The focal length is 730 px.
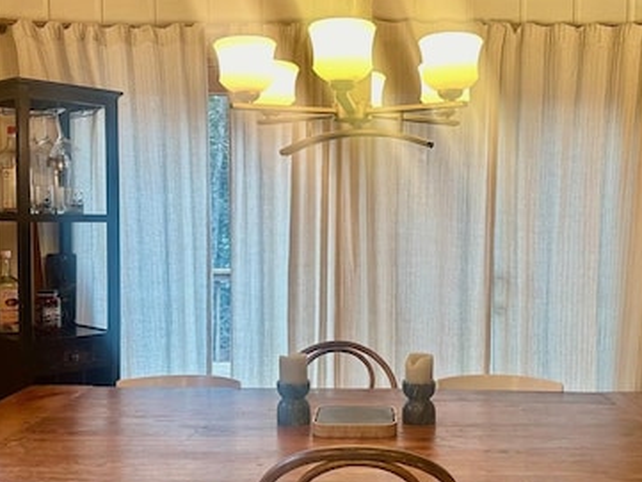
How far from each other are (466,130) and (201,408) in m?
1.68

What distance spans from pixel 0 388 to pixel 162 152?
3.80 feet

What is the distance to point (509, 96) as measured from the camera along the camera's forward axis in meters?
3.13

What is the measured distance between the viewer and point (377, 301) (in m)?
3.17

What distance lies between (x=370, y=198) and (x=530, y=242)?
715mm

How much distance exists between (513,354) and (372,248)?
2.52 feet

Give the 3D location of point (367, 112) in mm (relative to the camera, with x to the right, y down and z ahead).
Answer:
(123, -334, 1944)

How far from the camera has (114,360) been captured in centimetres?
311

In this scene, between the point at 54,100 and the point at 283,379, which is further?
the point at 54,100

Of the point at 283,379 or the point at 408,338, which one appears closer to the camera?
the point at 283,379

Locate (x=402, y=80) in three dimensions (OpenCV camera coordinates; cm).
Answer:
(35, -68, 318)

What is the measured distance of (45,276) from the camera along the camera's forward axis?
3.14 meters

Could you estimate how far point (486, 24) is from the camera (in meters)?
3.15

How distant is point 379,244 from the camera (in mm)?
3180

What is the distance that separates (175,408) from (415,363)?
0.75 m

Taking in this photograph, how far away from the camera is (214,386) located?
8.35 ft

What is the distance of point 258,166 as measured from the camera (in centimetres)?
320

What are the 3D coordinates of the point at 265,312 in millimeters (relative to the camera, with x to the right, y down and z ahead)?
(-238, 312, 3208)

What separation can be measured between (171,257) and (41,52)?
1.02m

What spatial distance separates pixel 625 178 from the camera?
3.06m

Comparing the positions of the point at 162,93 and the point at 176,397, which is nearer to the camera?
the point at 176,397
